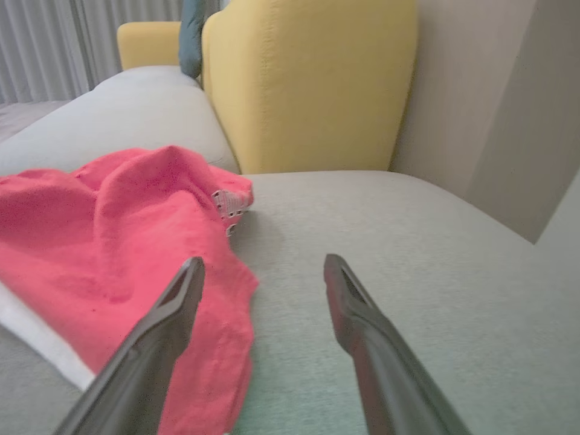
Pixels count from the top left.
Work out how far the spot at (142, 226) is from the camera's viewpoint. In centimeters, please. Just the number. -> 21.3
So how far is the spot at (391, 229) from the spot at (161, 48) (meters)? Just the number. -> 2.718
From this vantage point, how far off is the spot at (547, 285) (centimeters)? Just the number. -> 27.8
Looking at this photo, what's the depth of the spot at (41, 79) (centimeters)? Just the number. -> 285.3
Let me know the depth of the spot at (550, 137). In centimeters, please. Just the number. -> 52.3
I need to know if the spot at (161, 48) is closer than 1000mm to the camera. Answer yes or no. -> no
